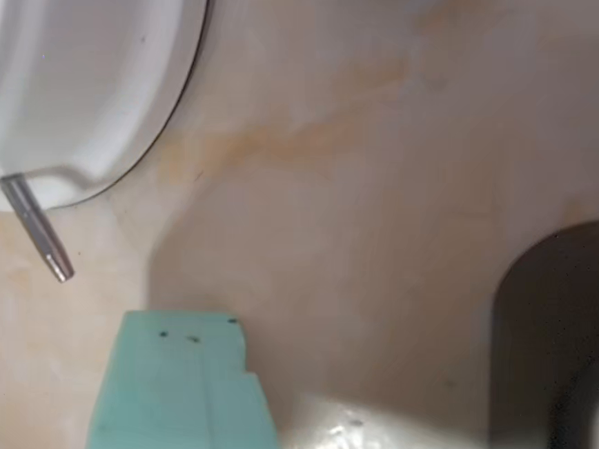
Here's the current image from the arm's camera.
Question: Work out how far the teal clock located at (179,417) is from the camera's viewpoint. Report lengths in centimetres. Use a full sentence.
Answer: The distance between the lens and the teal clock located at (179,417) is 7.3 cm.

Question: Does the point at (30,201) appear closer to the camera than the point at (235,182) in this picture?
Answer: Yes.

Question: Depth to the point at (224,309), please. Report lengths in centimetres. Use a full sentence.
Answer: The distance from the camera to the point at (224,309) is 12.1 cm.

